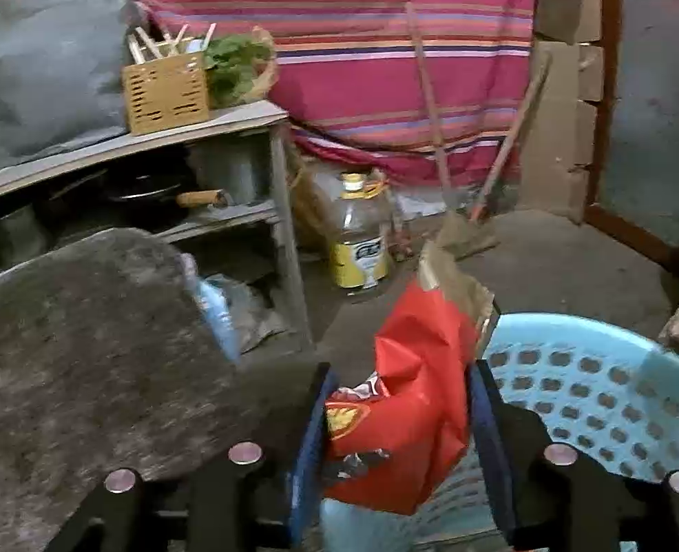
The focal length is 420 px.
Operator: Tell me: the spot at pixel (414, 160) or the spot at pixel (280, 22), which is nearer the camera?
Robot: The spot at pixel (280, 22)
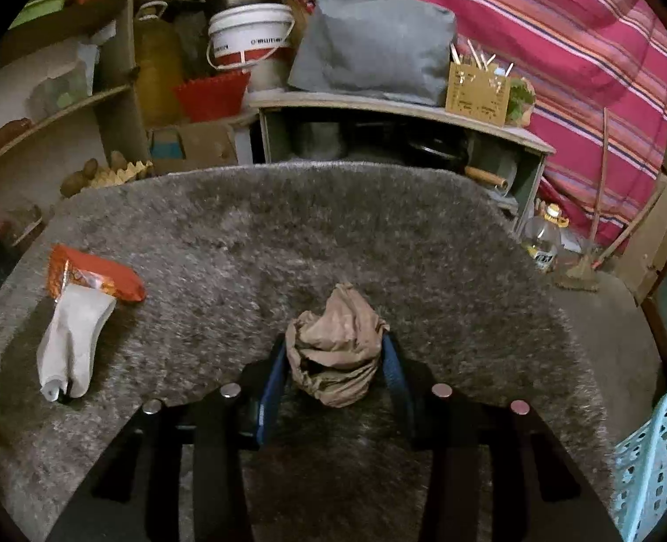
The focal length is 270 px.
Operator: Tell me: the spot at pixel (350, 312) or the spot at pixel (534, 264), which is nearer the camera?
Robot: The spot at pixel (350, 312)
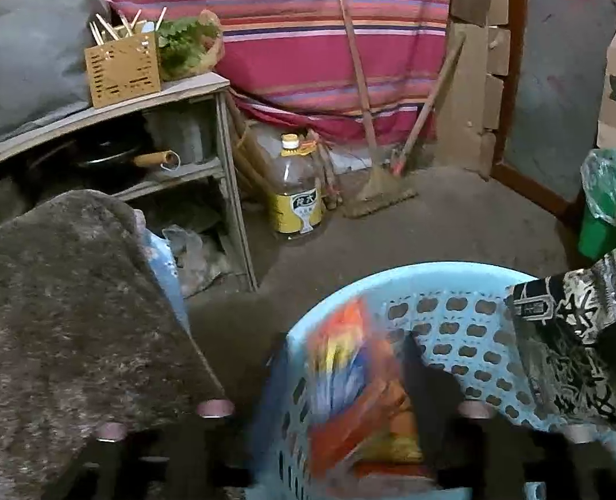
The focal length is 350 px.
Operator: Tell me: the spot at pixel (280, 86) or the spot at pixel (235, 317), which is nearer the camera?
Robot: The spot at pixel (235, 317)
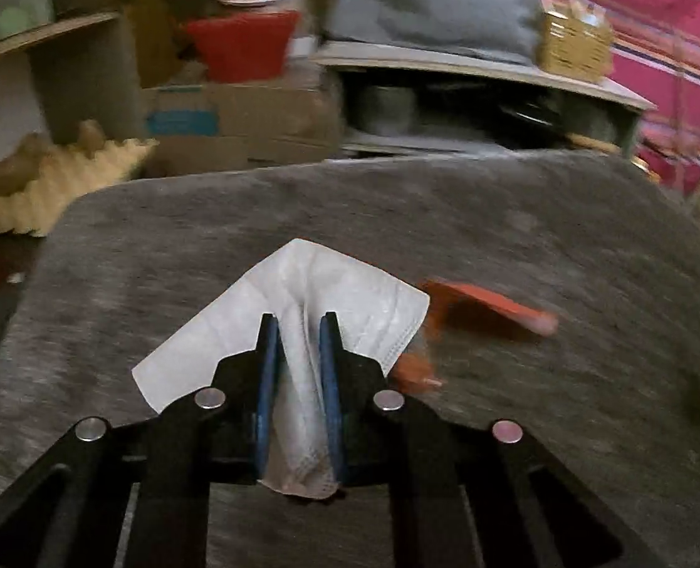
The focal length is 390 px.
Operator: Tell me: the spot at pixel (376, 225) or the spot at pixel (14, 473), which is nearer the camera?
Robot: The spot at pixel (14, 473)
